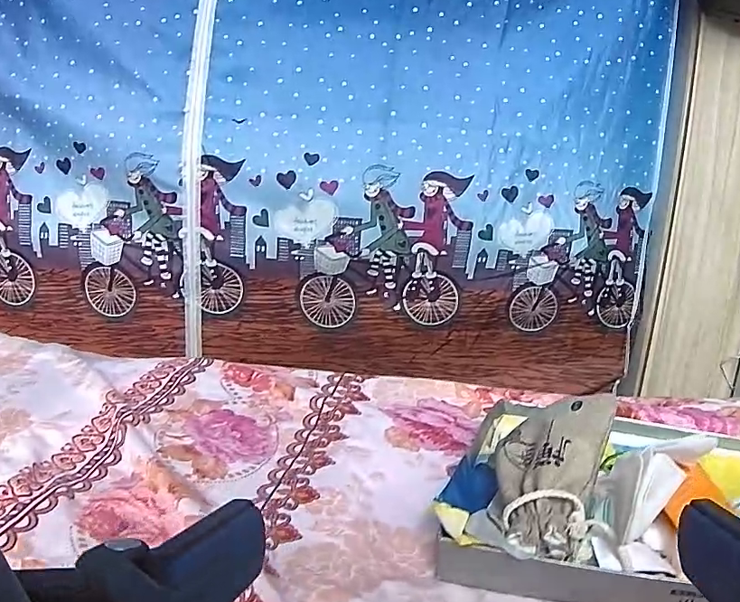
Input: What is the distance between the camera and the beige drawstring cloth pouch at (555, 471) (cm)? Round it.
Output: 45 centimeters
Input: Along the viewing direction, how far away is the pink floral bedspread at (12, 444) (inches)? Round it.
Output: 21 inches
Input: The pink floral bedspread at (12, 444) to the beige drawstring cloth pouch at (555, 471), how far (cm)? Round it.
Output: 45 centimeters
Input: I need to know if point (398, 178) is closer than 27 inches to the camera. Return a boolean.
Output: False
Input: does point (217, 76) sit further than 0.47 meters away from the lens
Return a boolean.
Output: True
